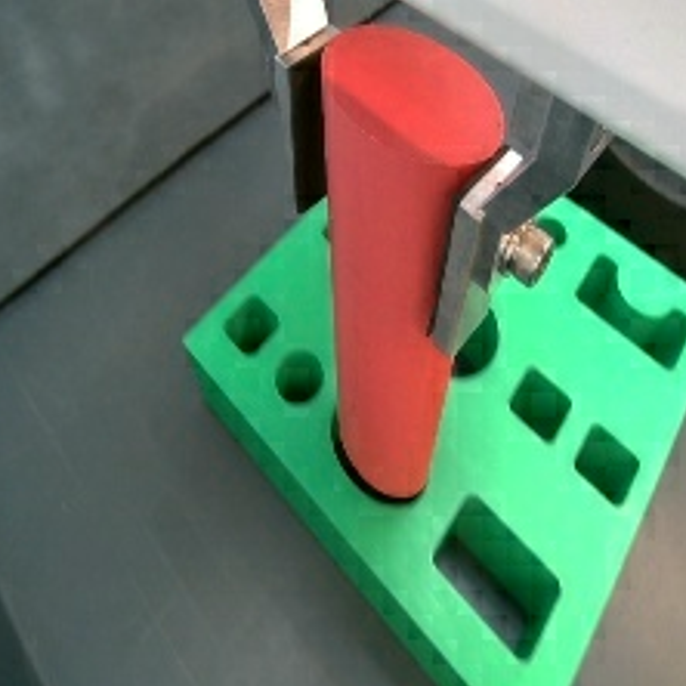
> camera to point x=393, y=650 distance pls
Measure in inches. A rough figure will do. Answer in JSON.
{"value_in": 10}
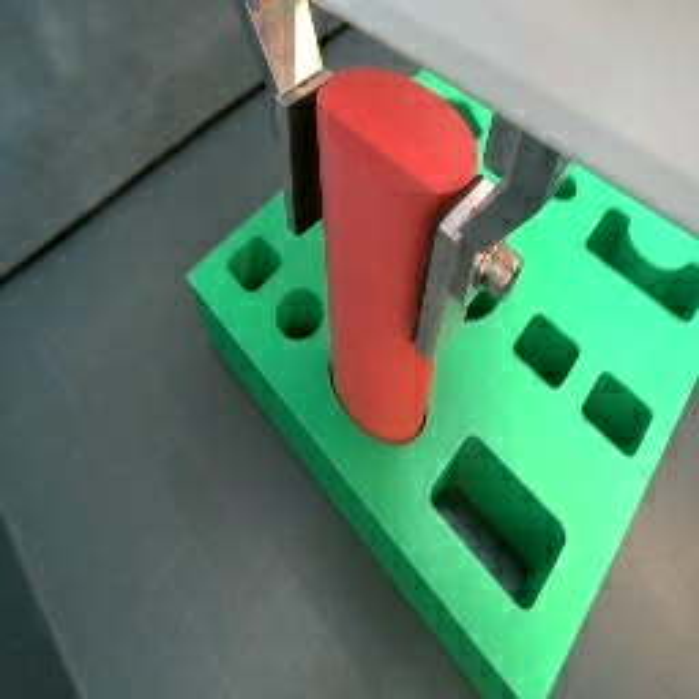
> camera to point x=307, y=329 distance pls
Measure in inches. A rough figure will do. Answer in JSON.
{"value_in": 10}
